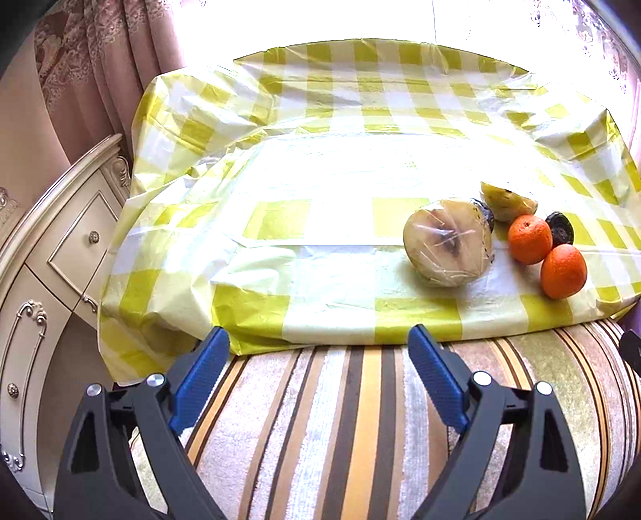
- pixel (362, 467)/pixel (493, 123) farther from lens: pixel (493, 123)
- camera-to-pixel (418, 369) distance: 0.09 m
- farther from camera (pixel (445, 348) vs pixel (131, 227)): pixel (131, 227)
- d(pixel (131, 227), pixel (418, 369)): 0.32 m
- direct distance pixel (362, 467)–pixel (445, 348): 0.09 m
